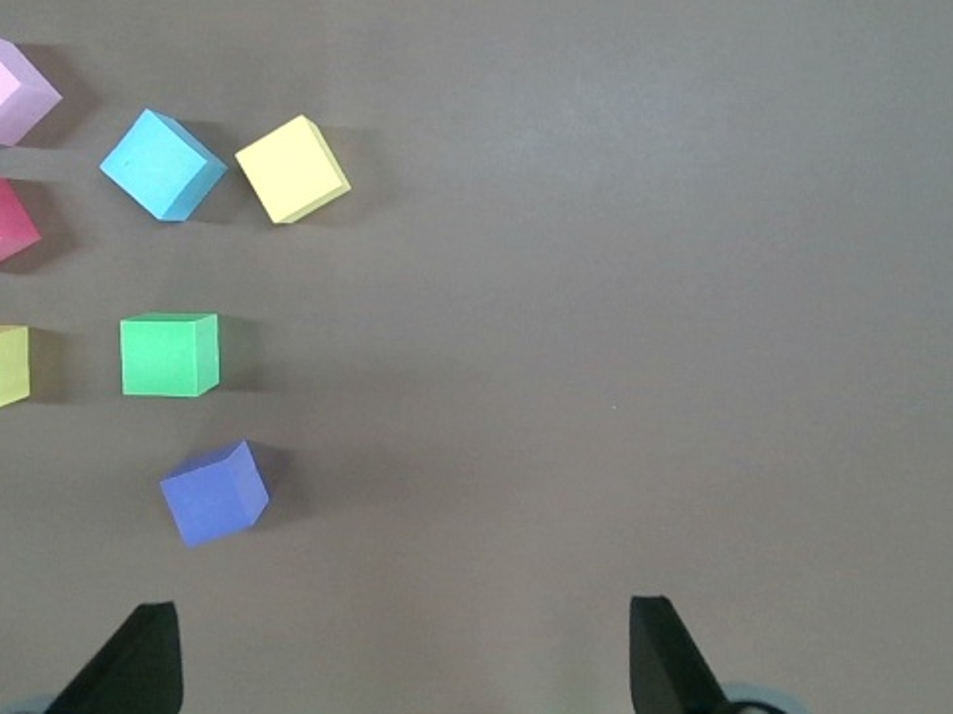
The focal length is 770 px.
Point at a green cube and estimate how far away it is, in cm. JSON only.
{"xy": [168, 352], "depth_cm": 60.4}
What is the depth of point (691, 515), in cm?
68.5
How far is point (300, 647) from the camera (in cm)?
70.4
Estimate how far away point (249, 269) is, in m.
0.655
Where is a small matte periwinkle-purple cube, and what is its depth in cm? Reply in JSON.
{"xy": [218, 494], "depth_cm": 62.0}
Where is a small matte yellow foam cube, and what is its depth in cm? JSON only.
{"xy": [291, 168], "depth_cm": 58.1}
